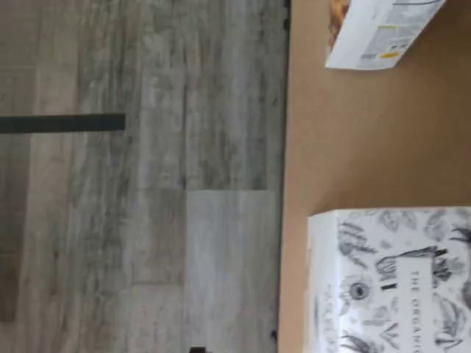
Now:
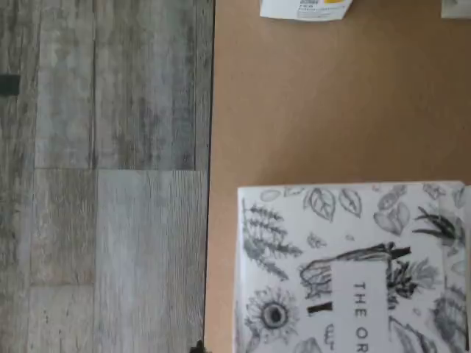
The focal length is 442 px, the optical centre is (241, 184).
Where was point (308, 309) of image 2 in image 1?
[381, 287]
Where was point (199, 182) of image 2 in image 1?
[268, 201]
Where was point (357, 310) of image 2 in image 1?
[412, 288]
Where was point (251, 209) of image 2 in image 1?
[343, 224]
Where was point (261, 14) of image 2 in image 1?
[326, 66]
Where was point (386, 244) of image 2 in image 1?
[432, 247]
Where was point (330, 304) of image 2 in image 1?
[395, 284]
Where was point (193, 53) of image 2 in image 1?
[264, 94]
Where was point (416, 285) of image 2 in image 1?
[450, 273]
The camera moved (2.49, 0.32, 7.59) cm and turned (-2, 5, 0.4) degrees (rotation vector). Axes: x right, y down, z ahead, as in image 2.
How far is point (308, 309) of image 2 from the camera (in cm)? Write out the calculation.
In image 1: (381, 287)
Lens distortion: small
With the camera's turn undone = (381, 287) rotated by (2, -5, -0.4) degrees = (339, 268)
Parallax in y = 268 − 309 = -41 px
Pixels from centre = 268 − 184 = 84 px
Depth = (focal length × move down − pixels from centre × move ahead) / parallax = (442 × 0.32 − 84 × 7.59) / (-41) = (141.44 − 637.56) / (-41) = -496.12 / (-41) = 12.1 cm
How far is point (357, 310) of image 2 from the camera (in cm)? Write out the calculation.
In image 1: (412, 288)
Lens distortion: small
With the camera's turn undone = (412, 288) rotated by (2, -5, -0.4) degrees = (369, 268)
Parallax in y = 268 − 310 = -42 px
Pixels from centre = 268 − 184 = 84 px
Depth = (focal length × move down − pixels from centre × move ahead) / parallax = (442 × 0.32 − 84 × 7.59) / (-42) = (141.44 − 637.56) / (-42) = -496.12 / (-42) = 11.8 cm
